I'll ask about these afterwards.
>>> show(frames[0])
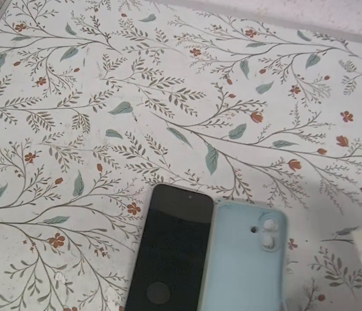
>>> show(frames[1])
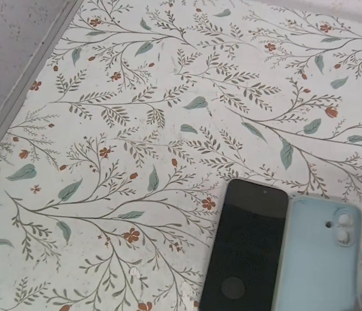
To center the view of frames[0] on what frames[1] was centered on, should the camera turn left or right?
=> left
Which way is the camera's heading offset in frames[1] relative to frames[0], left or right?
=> left
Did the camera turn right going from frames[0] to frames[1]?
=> no
